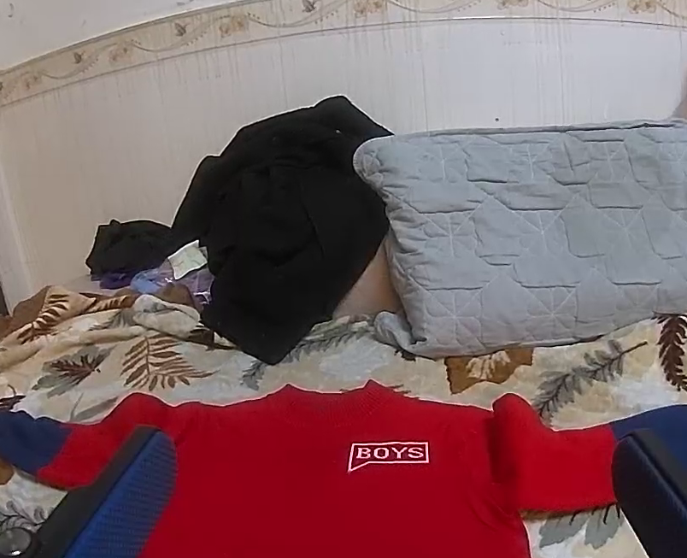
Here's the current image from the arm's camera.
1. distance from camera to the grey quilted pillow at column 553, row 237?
28.6 inches.
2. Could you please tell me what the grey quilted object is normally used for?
Resting the head on
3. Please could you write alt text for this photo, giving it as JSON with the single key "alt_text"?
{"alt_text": "A red top with a white BOYS label spread on a leaf-print blanket, with a grey quilted pillow and black cloth behind it."}
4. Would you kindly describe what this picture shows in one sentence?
A red garment with dark blue on its sleeves is laid out on a leaf-patterned blanket between two blue and black gripper jaws, with black fabric and a grey quilted pillow behind it against a pale wall.
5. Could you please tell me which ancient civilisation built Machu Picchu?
The Inca
